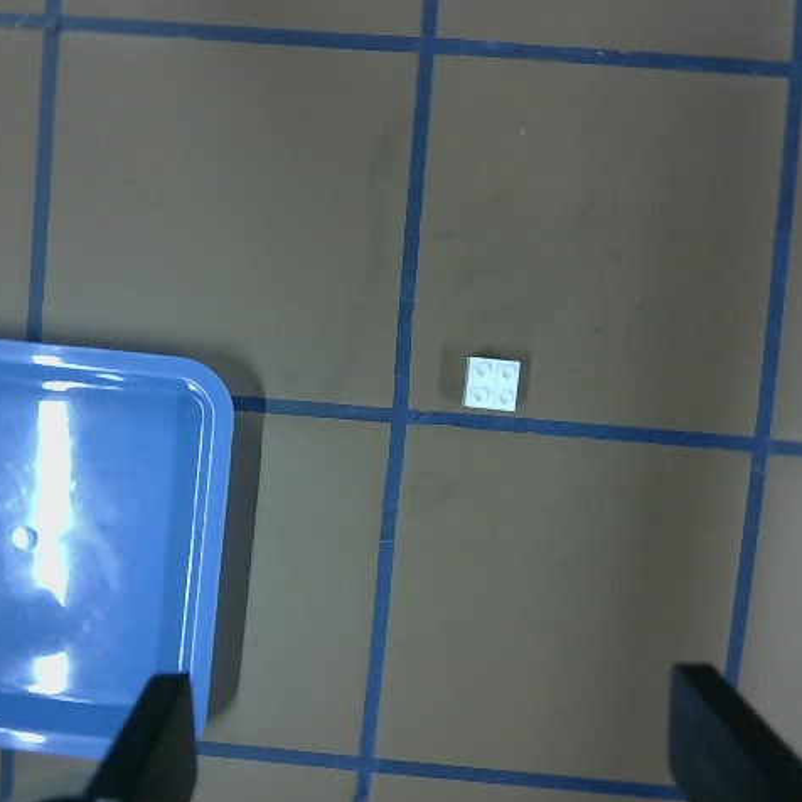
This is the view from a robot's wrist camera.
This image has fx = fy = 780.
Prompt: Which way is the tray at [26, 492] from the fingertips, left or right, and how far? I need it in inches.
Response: Left 9.5 inches

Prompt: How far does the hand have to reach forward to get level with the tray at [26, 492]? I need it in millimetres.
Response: 360 millimetres

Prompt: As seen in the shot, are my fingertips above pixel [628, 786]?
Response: Yes

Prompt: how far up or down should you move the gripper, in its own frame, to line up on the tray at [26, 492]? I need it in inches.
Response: Down 1.6 inches

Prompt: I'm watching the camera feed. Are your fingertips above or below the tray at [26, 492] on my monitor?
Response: Below

